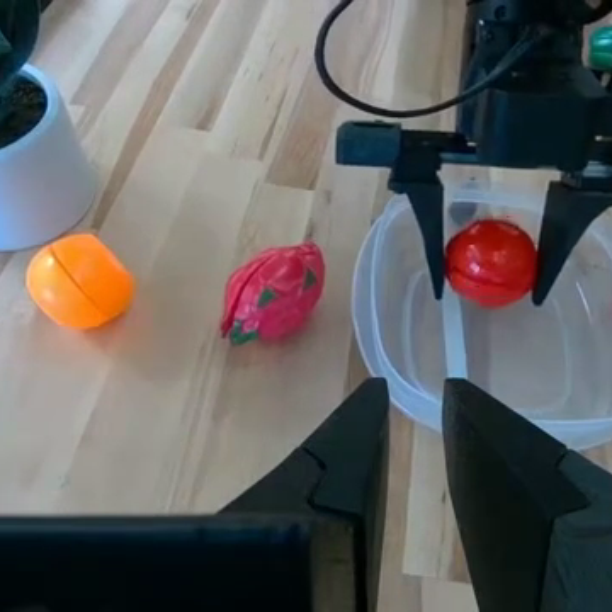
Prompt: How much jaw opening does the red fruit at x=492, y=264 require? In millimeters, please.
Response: 52

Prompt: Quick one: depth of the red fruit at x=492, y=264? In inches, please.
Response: 12.3

